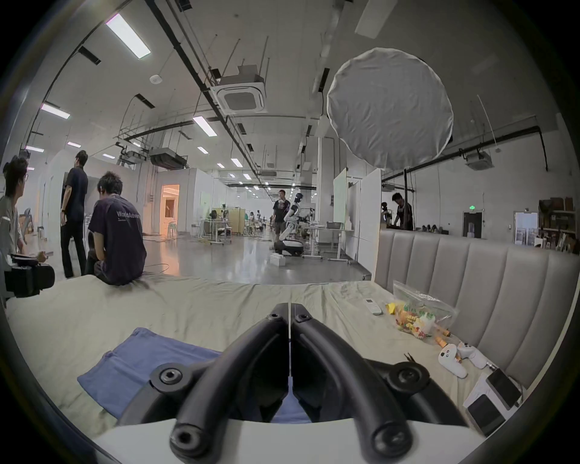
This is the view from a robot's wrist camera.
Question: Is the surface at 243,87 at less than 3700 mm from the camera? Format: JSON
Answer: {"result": true}

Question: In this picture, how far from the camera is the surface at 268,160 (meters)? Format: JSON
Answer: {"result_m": 7.556}

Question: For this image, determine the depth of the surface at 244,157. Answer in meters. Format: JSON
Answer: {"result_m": 6.790}

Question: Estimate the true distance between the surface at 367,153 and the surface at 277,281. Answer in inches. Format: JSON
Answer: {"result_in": 79.7}

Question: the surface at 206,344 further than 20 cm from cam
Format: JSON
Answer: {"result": true}

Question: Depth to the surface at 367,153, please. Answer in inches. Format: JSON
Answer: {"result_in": 41.4}

